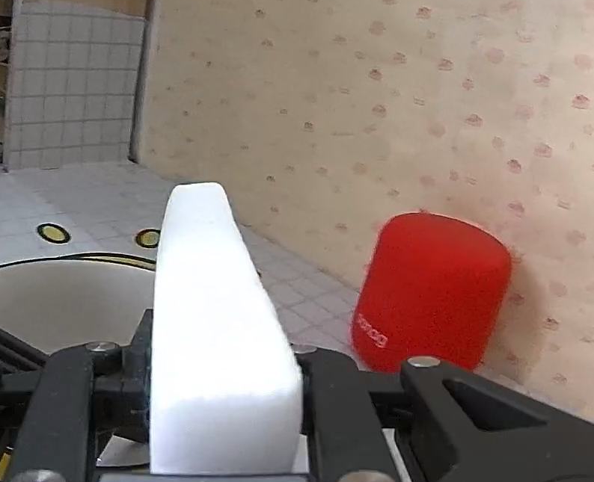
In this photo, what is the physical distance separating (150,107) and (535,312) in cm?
39.7

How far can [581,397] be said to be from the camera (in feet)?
0.952

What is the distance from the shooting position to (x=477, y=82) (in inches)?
11.97

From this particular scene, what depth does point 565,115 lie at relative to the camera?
0.272 metres

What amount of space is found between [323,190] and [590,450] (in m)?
0.344

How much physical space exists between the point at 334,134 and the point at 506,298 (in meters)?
0.162

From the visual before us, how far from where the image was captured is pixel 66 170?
0.490 metres

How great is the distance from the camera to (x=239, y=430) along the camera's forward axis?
6.9 centimetres

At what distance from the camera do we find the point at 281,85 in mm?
407

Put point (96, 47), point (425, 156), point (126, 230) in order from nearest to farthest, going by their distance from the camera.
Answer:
point (425, 156)
point (126, 230)
point (96, 47)

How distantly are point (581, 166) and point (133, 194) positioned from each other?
35.4 cm

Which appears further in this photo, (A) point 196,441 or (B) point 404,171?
(B) point 404,171

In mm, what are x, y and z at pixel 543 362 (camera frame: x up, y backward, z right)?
(-74, -307, 149)

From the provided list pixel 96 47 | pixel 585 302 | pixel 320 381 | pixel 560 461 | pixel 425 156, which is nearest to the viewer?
pixel 560 461

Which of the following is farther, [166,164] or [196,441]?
[166,164]

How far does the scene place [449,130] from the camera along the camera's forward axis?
1.066ft

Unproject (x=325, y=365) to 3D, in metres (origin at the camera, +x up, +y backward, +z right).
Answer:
(-0.022, -0.095, 0.005)

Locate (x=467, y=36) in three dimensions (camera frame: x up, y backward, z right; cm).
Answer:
(11.6, -30.1, 10.3)

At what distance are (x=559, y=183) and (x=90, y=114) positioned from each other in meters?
0.413

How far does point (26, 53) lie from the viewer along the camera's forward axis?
427 millimetres

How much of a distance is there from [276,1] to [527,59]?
0.644 feet

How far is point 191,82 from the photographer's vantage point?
473mm

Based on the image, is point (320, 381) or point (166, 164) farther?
point (166, 164)
